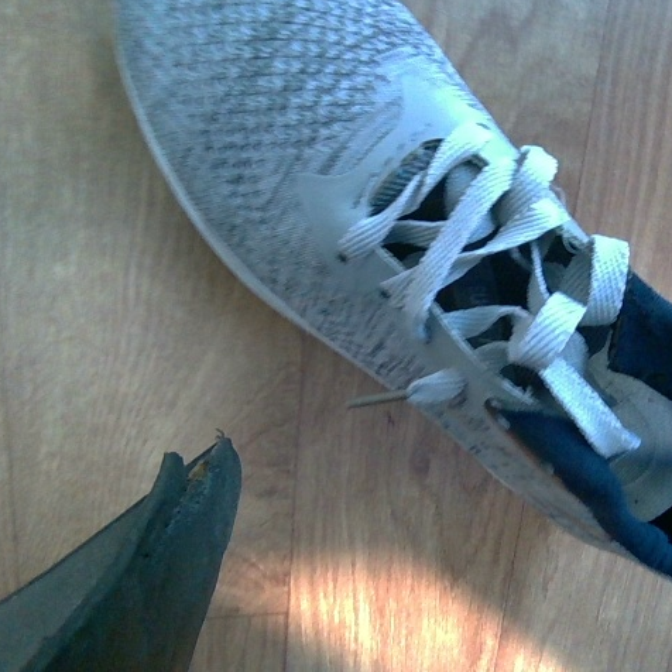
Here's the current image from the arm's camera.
Query: Sideways and up-down adjustment to point the claw at the sneaker located at (324, 146)?
Result: left by 31 mm, up by 41 mm
Query: How far in front of the tool tip does the sneaker located at (324, 146) sit along the gripper's axis, ignoring sideways offset?
Result: 70 mm
